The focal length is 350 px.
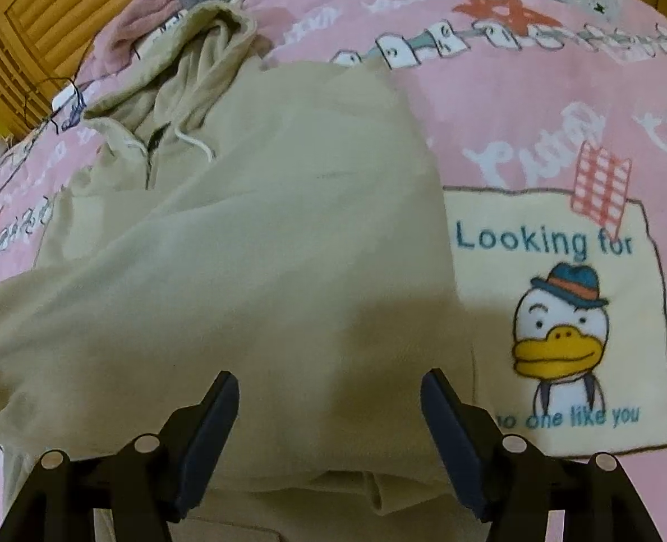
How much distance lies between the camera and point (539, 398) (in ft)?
0.49

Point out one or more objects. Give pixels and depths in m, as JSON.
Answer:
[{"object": "pink blanket", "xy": [546, 113], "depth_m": 0.226}]

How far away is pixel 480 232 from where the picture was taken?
0.20 meters

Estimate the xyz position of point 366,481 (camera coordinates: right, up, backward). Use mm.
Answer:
(17, -104, -145)

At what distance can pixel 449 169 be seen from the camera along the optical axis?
0.734 feet

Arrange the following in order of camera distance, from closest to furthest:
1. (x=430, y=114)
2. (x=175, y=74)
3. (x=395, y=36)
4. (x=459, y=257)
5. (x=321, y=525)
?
(x=321, y=525)
(x=459, y=257)
(x=430, y=114)
(x=395, y=36)
(x=175, y=74)

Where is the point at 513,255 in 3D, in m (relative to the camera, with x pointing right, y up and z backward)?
(0.109, 0.011, -0.187)

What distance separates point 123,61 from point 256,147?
488mm

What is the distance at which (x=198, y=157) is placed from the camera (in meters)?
0.30

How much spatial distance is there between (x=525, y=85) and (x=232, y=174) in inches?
10.83

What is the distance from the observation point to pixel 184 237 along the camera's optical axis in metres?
0.22

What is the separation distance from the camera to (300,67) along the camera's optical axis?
0.31 metres

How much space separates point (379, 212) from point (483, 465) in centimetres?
15.7

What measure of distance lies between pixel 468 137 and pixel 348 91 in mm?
106

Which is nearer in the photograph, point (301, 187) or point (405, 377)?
point (405, 377)

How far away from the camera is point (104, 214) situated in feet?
1.03

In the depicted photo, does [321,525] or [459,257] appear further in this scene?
[459,257]

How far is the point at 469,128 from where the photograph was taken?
0.776 ft
